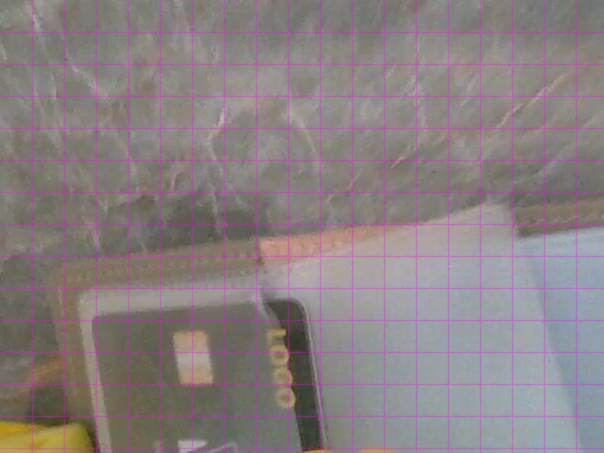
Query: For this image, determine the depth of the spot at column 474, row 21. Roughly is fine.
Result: 11 cm
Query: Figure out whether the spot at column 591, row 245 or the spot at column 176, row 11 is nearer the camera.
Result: the spot at column 591, row 245
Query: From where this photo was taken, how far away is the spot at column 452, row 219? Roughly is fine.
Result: 11 cm
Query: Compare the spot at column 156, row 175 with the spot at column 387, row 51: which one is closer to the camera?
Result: the spot at column 387, row 51
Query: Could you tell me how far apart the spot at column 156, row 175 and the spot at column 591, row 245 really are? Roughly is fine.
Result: 10 cm
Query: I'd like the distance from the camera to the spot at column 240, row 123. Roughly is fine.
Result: 13 cm
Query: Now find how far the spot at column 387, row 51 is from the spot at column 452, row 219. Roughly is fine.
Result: 4 cm
